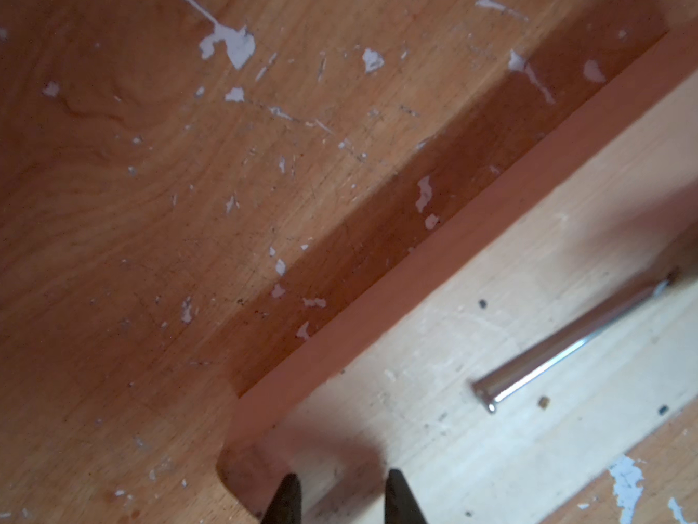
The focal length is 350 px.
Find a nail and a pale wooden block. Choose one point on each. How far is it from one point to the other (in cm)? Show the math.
Nail: pixel (576, 340), depth ≈ 9.4 cm
Pale wooden block: pixel (513, 475), depth ≈ 10.2 cm
Difference in the image plane ≈ 4.0 cm
Depth difference = 10.2 − 9.4 = 0.8 cm
Total distance = √(difference in the image plane² + depth difference²) = √(4.0² + 0.8²) = 4.1 cm
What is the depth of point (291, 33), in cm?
11.0
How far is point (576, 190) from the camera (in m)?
0.09
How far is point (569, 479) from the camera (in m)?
0.10
